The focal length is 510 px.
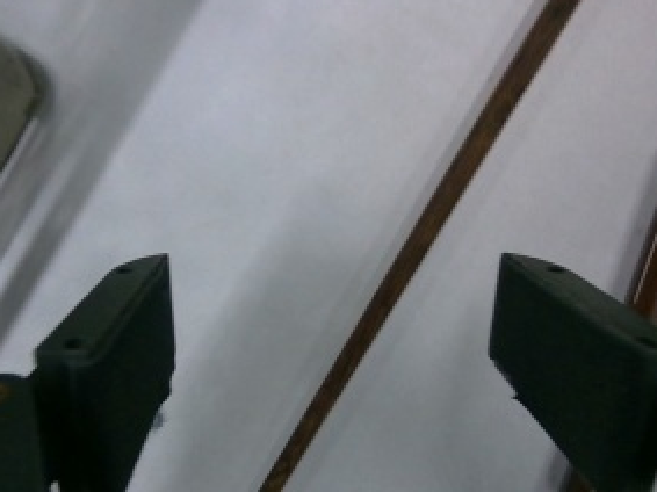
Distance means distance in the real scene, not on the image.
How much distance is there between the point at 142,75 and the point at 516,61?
0.102 metres

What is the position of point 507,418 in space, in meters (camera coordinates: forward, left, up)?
(0.141, -0.049, -0.048)

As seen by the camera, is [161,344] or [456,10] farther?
[456,10]

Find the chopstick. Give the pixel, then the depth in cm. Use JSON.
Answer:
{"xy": [428, 233], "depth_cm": 13.9}

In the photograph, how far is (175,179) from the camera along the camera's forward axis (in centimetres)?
13.9

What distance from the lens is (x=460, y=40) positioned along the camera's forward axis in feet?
0.451

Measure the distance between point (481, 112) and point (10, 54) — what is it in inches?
4.80

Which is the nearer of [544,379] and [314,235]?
[544,379]

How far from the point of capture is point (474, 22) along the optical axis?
13.7 centimetres

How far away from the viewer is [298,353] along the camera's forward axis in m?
0.141

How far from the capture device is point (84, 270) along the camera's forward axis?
0.459ft

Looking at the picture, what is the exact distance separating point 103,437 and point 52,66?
116mm

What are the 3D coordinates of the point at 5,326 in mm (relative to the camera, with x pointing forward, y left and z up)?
(140, 95, -23)

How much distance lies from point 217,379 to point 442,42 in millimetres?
111

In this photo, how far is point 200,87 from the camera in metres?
0.138

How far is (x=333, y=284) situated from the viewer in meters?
0.140

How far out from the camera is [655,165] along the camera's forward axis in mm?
139
